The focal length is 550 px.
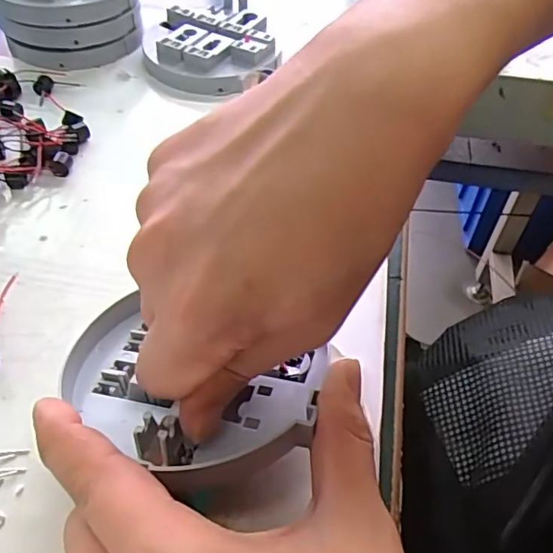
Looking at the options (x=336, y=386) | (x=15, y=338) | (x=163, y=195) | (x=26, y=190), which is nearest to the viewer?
(x=163, y=195)

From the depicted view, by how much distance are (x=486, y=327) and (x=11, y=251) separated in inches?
12.22

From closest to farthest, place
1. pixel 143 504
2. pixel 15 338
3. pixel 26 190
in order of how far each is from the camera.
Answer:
pixel 143 504, pixel 15 338, pixel 26 190

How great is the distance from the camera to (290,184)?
15.5 centimetres

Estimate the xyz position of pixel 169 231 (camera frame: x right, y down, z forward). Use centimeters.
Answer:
(-3.2, -1.4, 16.6)

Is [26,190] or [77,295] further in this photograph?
[26,190]

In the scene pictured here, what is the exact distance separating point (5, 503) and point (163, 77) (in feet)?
0.961

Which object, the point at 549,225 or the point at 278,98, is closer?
the point at 278,98

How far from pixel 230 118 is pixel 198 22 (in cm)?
28.0

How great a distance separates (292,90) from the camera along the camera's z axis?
165mm

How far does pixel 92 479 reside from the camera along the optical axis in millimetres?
163

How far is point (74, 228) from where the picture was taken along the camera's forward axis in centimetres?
30.3

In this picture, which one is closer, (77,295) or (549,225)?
(77,295)

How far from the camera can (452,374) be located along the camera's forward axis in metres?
0.374

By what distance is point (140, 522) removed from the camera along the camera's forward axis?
0.146 metres

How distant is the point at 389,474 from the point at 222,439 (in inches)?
2.89

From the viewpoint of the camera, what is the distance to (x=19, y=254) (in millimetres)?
290

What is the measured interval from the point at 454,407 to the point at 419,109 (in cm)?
25.3

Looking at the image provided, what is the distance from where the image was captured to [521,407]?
13.47 inches

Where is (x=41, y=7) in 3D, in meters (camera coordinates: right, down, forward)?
(-0.159, -0.182, 0.370)

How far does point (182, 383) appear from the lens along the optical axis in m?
0.179

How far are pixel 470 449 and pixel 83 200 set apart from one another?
27.8cm

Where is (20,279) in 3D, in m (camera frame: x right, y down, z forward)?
(-0.130, 0.001, 0.280)
